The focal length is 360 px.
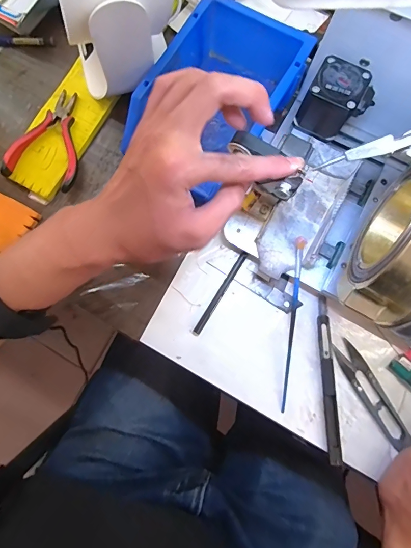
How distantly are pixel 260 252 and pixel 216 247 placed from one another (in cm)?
5.0

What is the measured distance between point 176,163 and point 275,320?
8.92 inches

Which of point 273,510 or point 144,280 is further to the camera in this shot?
point 273,510

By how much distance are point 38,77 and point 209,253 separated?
0.985 ft

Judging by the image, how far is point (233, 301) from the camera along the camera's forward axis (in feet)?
1.243

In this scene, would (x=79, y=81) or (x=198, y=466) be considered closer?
(x=79, y=81)

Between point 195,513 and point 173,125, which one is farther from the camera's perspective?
point 195,513

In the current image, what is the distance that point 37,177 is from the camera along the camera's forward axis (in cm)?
38.0

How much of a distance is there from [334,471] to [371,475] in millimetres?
130

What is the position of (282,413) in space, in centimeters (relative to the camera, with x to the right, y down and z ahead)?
(7.2, 12.8, 37.3)

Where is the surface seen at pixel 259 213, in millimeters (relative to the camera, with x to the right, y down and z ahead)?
(54, -61, 358)

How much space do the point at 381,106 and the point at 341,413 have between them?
291mm

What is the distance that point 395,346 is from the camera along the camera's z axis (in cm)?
37.8

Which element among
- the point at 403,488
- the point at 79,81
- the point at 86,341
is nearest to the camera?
the point at 403,488

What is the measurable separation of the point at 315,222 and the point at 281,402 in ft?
0.575

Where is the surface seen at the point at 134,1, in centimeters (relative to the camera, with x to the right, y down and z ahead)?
(-5.5, -21.2, 25.3)

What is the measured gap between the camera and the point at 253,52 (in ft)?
1.214

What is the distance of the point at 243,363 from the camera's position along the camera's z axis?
37.4cm

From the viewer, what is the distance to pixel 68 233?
0.238 metres

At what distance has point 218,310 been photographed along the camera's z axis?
1.238ft

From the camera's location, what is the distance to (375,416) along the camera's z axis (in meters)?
0.369

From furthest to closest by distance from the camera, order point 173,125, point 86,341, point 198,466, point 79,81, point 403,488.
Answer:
point 86,341
point 198,466
point 79,81
point 403,488
point 173,125

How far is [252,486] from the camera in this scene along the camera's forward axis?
18.19 inches
